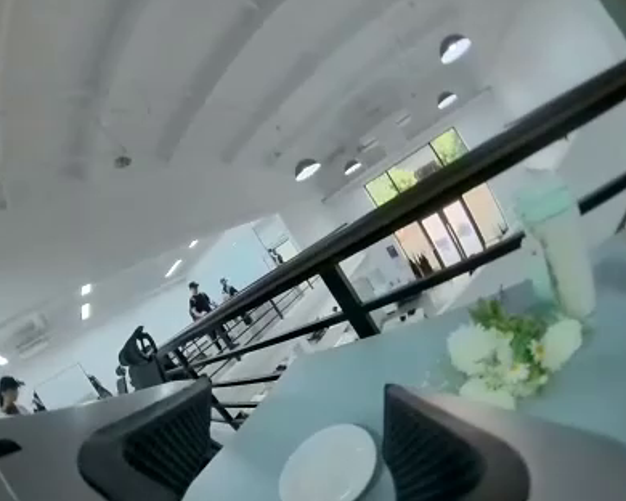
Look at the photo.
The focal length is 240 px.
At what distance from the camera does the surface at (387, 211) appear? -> The depth is 0.58 meters.
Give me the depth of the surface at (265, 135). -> I'd say 4.56 meters.
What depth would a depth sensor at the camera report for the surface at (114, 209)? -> The depth is 2.87 meters.
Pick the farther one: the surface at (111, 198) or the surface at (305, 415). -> Farther: the surface at (111, 198)
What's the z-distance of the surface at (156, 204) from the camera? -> Its depth is about 3.44 meters.
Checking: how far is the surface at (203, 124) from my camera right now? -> Roughly 3.45 meters.
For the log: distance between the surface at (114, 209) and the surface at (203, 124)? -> My estimate is 1.89 meters.
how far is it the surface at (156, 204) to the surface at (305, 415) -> Somewhere around 4.06 meters.
